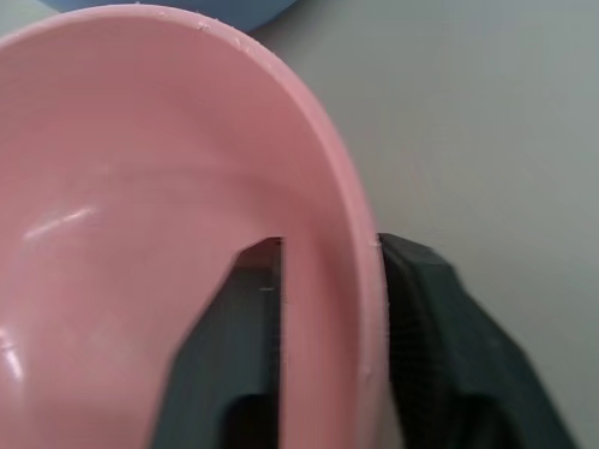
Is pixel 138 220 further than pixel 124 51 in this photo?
Yes

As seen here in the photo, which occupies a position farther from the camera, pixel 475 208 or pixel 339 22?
pixel 339 22

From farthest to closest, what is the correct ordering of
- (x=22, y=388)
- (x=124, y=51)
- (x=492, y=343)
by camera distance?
(x=22, y=388)
(x=124, y=51)
(x=492, y=343)

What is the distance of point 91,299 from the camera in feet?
0.456

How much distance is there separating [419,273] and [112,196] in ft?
0.337

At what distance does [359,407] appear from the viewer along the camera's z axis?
2.72 inches

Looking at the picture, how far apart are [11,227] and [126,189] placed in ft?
0.126

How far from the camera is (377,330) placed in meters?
0.072

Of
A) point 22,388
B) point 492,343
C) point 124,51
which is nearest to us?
point 492,343

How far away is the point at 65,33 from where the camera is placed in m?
0.105

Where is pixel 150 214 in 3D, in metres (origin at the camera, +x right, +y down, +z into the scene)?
(-0.044, -0.003, 0.139)

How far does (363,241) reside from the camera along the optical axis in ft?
0.245

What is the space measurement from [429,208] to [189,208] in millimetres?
66

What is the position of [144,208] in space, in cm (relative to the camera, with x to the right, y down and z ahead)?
(-4.6, -0.5, 14.0)

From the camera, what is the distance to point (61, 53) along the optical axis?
0.360ft

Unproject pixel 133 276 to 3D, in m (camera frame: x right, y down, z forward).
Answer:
(-0.049, 0.015, 0.138)

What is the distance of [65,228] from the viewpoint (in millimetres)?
145

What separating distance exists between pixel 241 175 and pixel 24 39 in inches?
2.38

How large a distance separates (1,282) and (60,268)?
18mm

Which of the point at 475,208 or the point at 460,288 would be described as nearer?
the point at 460,288

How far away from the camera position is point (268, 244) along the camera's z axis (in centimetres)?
7.9

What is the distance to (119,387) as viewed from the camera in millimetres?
130
